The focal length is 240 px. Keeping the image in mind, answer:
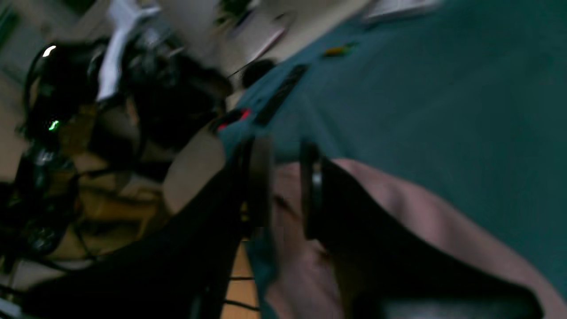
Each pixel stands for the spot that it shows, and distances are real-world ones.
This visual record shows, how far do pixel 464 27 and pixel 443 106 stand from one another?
13.0 cm

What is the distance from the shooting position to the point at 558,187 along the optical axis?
171mm

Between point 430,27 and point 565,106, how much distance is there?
0.640 ft

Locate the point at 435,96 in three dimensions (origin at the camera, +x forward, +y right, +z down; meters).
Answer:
(0.263, 0.164, -0.069)

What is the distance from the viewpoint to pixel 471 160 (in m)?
0.209

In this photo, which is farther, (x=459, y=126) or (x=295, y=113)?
(x=295, y=113)

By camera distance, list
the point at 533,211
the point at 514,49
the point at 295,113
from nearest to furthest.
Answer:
the point at 533,211 → the point at 514,49 → the point at 295,113

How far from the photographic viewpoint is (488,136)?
212 mm

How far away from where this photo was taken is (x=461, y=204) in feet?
0.647

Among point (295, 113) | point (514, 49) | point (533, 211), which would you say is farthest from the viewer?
point (295, 113)

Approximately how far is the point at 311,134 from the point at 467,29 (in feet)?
0.744

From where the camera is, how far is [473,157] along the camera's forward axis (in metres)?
0.209

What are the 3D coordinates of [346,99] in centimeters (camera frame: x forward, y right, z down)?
(33.8, 8.7, -8.4)

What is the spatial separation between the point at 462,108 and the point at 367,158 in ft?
0.335

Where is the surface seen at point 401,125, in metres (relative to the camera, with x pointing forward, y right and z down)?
(0.268, 0.130, -0.038)

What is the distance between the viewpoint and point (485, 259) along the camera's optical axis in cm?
17.0

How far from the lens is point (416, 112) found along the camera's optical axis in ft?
0.870

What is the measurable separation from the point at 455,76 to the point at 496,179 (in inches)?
5.07

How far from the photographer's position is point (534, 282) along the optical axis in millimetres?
152

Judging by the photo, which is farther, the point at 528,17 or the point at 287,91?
the point at 287,91

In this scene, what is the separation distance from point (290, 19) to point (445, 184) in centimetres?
49.8

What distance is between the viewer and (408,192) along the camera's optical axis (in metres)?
0.223

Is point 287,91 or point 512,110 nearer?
point 512,110
